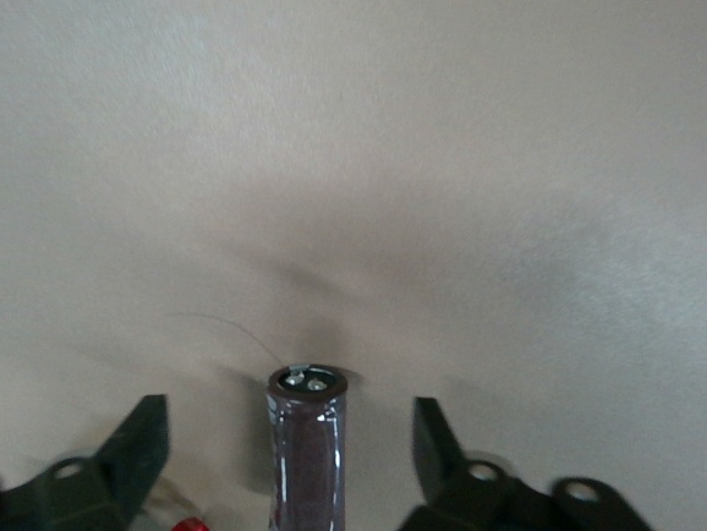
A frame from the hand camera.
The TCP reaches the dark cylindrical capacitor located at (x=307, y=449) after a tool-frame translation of 0.6 cm to the right, 1.0 cm down and 0.3 cm forward.
